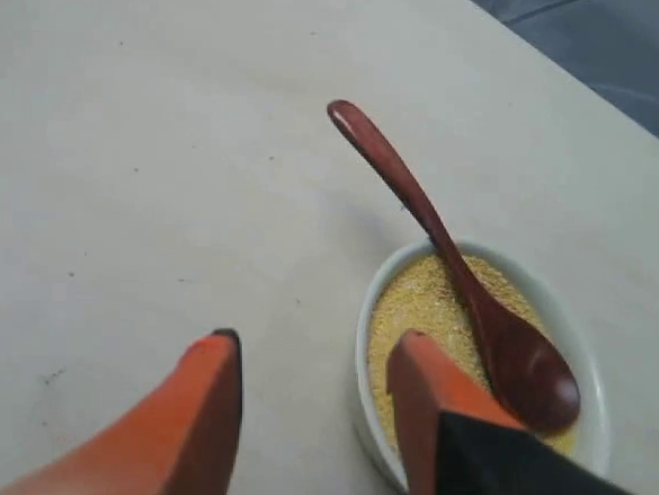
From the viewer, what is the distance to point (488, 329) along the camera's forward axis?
0.819 feet

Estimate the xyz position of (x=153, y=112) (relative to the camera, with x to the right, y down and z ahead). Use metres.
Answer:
(-0.088, -0.068, 0.275)

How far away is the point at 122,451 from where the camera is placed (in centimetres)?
7.2

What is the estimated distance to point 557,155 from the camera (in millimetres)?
413

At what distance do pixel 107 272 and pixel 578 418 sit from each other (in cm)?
21.2

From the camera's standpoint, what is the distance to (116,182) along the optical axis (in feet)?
0.826

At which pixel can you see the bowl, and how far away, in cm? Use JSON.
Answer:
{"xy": [377, 328], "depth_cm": 22.6}

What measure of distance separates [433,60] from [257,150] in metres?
0.172

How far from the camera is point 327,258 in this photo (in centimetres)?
28.6

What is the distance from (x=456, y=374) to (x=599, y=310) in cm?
30.4

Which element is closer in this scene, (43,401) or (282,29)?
(43,401)

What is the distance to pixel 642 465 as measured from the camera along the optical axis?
324 millimetres

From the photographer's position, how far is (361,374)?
0.672ft

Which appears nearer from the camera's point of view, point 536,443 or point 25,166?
point 536,443

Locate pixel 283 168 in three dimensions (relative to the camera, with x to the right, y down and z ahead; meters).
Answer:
(-0.025, -0.043, 0.297)

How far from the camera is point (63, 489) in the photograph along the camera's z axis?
6.2 centimetres

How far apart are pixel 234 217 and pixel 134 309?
66mm

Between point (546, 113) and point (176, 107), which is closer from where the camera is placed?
point (176, 107)
